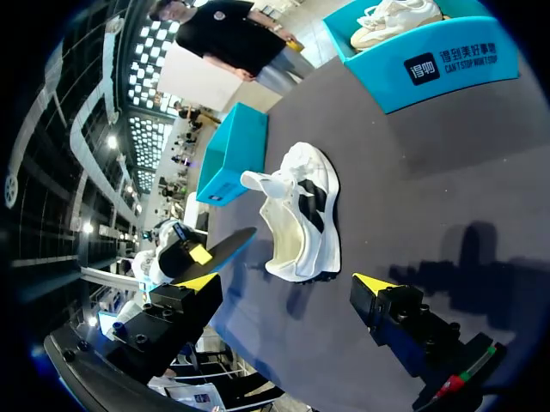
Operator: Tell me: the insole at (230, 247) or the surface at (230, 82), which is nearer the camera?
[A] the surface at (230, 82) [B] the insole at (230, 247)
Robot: B
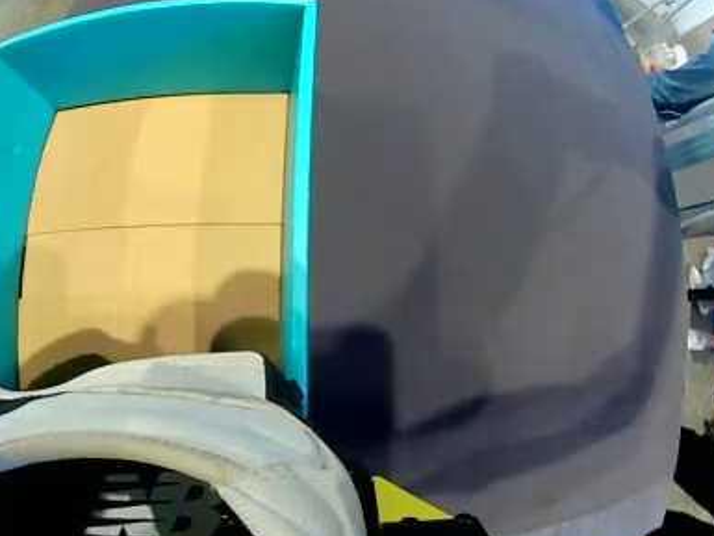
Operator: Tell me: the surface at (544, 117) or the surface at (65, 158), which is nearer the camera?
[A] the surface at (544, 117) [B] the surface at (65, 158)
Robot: B
